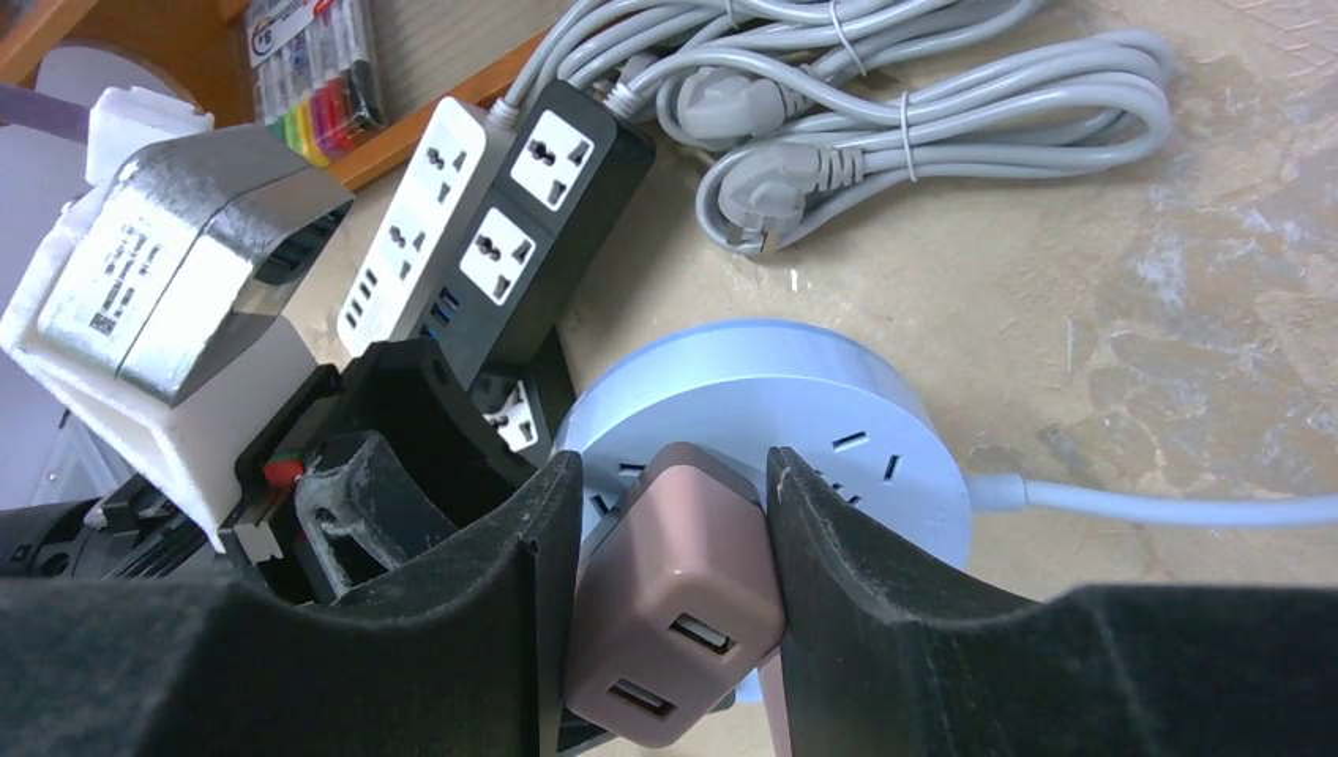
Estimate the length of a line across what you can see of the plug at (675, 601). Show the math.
Actual size: about 5.0 cm
Edge pixels: (582, 717), (755, 502)
Apparent size = sqrt((755 - 582)^2 + (717 - 502)^2) = 276 px
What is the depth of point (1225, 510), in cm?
23.7
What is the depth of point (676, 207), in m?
0.338
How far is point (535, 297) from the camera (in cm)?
31.1
